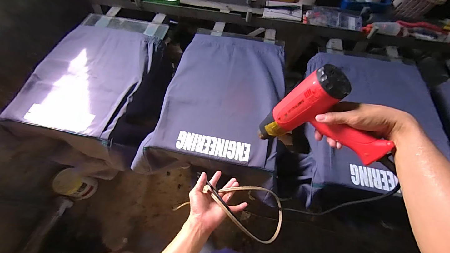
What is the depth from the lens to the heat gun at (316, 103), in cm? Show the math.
Opposite edges: (313, 71), (376, 161)
Real span across the line of sight ~ 24.8 cm
Span in pixels = sqrt((376 - 313)**2 + (161 - 71)**2) = 110 px
Focal length ~ 190 px
Depth = focal length * real span / span in pixels = 190 * 24.8 / 110 = 42.8 cm
